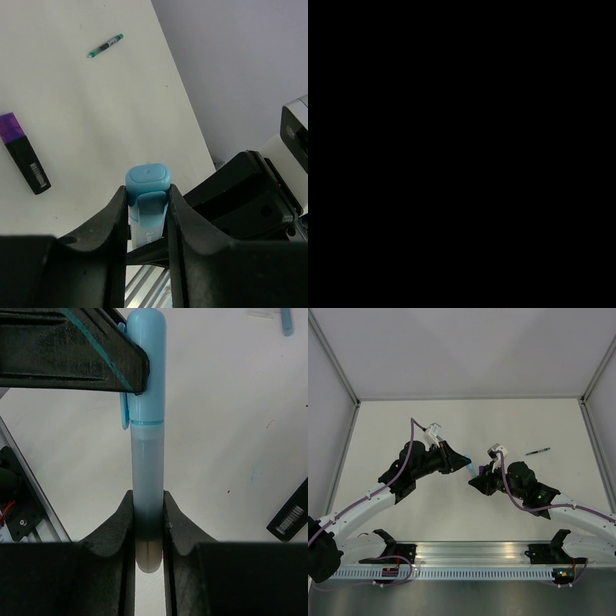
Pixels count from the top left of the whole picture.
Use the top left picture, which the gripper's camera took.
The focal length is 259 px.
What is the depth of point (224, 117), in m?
0.745
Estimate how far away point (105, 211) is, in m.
0.105
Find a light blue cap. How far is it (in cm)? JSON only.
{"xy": [148, 188], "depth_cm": 13.2}
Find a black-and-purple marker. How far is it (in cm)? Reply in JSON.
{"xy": [21, 154], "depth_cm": 31.2}
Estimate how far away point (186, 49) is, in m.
0.724
